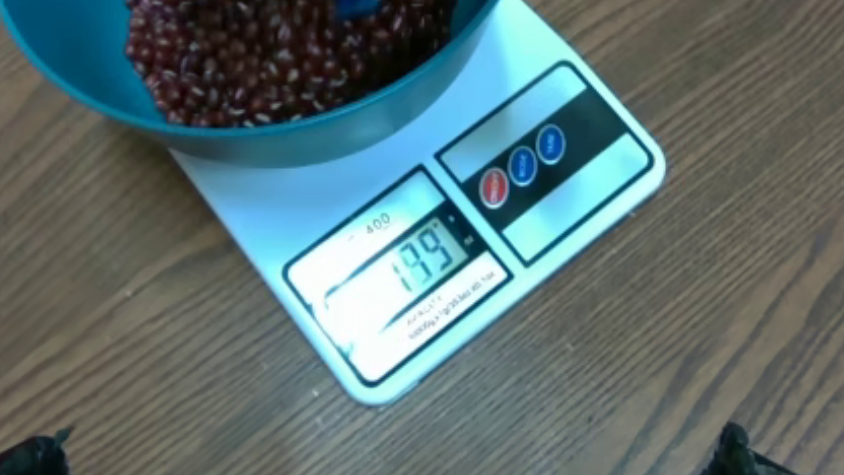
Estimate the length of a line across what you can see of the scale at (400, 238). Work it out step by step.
Physical span ≈ 15.2 cm
Edge pixels: (270, 288), (580, 58)
Apparent span = sqrt((580 - 270)^2 + (288 - 58)^2) = 386 px
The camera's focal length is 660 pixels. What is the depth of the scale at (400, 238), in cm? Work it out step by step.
Distance = focal length * physical span / apparent span = 660 * 15.2 / 386 = 26.0 cm
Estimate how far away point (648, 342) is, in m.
0.248
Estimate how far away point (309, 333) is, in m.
0.241
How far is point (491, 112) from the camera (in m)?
0.258
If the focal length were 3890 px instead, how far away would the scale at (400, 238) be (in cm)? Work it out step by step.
Distance = focal length * physical span / apparent span = 3890 * 15.2 / 386 = 153.2 cm
